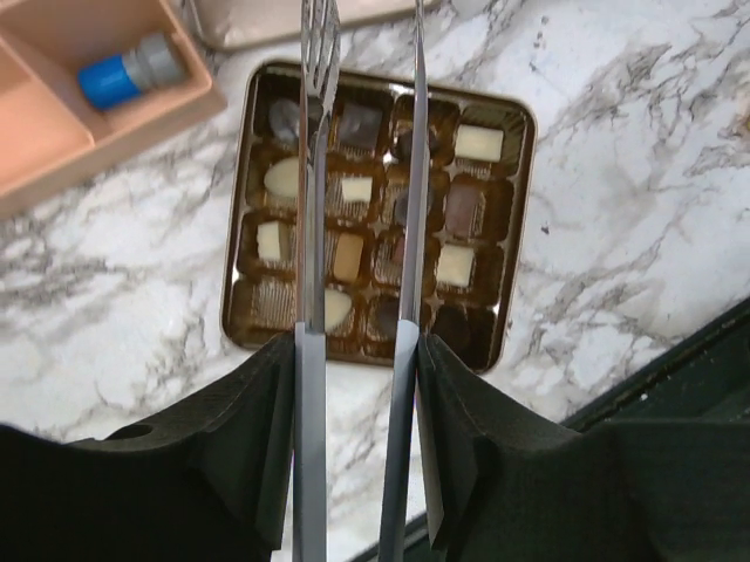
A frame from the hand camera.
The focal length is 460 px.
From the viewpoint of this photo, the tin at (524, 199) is 29.4 centimetres away.
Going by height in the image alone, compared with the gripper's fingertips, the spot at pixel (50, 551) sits lower.
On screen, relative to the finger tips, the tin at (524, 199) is higher.
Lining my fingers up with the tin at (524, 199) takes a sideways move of 10.0 centimetres to the right.
